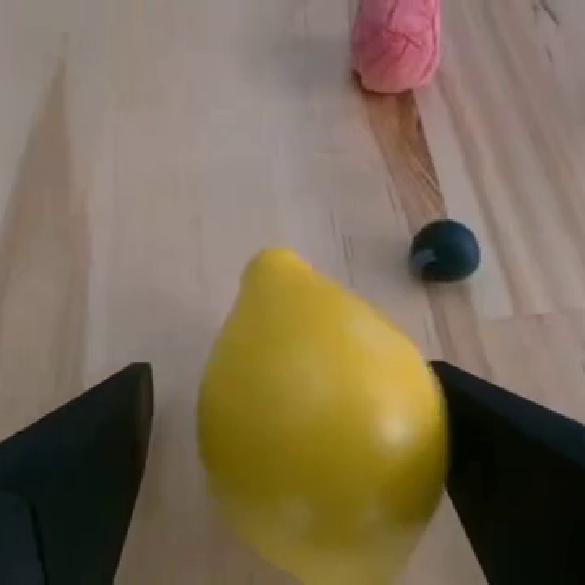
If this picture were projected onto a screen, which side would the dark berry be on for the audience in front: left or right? Right.
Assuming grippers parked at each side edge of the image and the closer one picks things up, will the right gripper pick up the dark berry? Yes.
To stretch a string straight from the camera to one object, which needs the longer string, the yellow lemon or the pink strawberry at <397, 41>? The pink strawberry.
